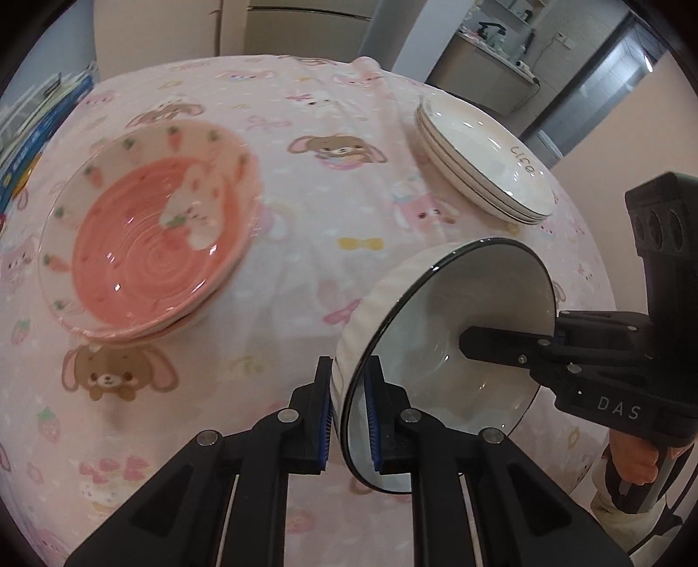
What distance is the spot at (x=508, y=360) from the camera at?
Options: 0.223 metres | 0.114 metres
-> 0.114 metres
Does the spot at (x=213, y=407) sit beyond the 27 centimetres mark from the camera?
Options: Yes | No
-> No
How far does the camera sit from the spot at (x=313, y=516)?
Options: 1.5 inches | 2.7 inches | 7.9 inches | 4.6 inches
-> 4.6 inches
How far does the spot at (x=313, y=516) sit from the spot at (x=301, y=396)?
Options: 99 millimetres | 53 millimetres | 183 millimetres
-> 99 millimetres
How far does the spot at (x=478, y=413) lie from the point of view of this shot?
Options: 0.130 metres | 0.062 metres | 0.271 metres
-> 0.130 metres
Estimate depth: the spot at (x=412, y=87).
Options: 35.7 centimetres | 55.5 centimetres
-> 35.7 centimetres
